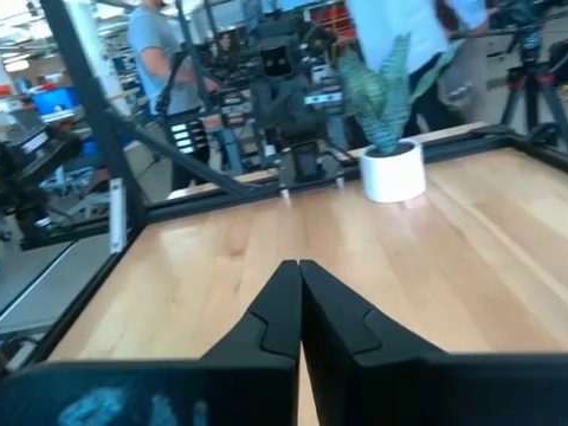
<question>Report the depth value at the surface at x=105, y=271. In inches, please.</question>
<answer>24.0 in.</answer>
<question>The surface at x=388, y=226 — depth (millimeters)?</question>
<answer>537 mm.</answer>
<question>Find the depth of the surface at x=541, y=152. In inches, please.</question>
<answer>24.3 in.</answer>
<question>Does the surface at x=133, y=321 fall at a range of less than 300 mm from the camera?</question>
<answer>Nope.</answer>
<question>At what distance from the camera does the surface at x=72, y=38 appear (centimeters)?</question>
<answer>63.4 cm.</answer>
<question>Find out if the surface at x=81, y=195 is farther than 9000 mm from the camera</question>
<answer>Nope.</answer>
